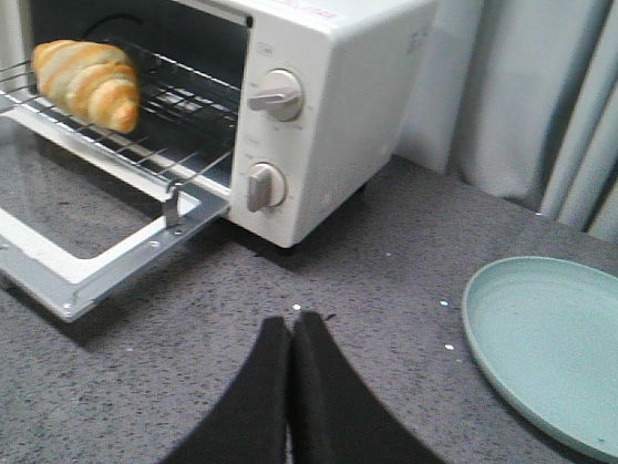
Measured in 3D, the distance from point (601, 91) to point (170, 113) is 443 millimeters.
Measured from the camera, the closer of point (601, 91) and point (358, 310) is point (358, 310).
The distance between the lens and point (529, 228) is 597 millimeters.
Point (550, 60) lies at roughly 563 millimeters from the camera.
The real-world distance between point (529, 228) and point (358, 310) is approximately 258 millimeters.
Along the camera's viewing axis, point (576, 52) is 545 millimeters out.
